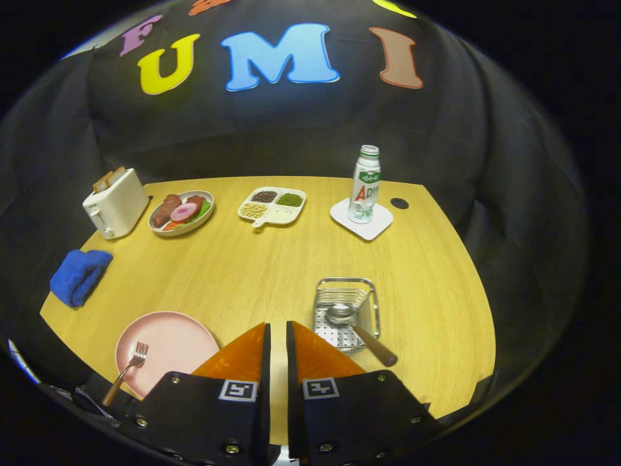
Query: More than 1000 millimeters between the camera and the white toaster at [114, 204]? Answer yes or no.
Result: no
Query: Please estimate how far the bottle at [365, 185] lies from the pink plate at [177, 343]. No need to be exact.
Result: 499 millimeters
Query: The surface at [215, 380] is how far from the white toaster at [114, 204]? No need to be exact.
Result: 615 millimeters
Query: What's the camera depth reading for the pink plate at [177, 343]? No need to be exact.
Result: 239 millimeters
